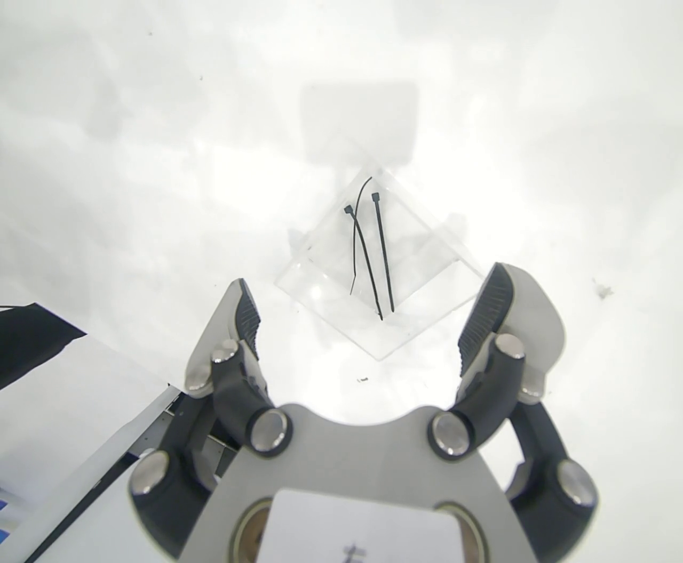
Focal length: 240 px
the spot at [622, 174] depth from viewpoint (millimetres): 133
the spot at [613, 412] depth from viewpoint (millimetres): 209
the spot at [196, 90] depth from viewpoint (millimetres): 144
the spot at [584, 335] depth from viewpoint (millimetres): 181
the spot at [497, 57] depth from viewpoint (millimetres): 119
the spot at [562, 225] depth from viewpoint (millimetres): 149
